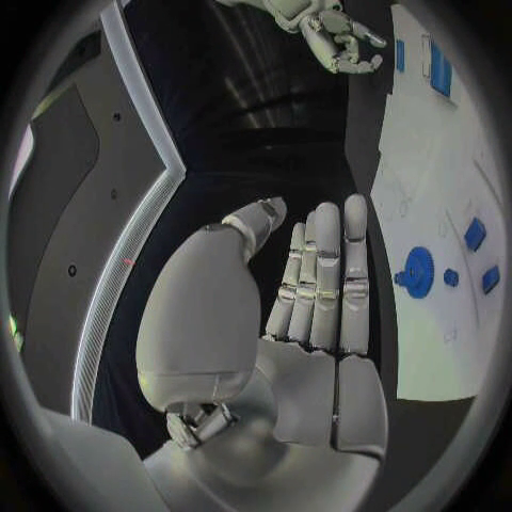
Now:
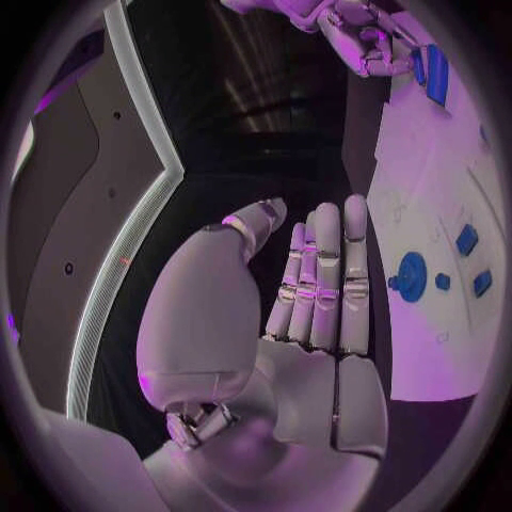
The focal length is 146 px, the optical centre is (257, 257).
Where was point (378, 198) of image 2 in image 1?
[383, 192]
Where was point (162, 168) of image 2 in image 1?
[163, 167]
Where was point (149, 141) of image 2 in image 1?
[150, 141]
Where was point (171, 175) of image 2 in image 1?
[172, 174]
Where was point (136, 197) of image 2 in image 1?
[137, 198]
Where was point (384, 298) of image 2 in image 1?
[390, 295]
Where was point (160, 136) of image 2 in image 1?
[161, 135]
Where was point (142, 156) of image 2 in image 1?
[143, 156]
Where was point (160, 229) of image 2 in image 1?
[162, 229]
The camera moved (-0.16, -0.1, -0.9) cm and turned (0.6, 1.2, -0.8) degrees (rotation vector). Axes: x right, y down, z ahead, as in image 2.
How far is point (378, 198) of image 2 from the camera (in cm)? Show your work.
Match in image 1: (383, 192)
Lens distortion: too large to triangulate
Depth ≈ 27.4 cm
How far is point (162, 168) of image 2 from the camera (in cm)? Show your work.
Match in image 1: (163, 167)
Lens distortion: too large to triangulate
Depth ≈ 114.6 cm
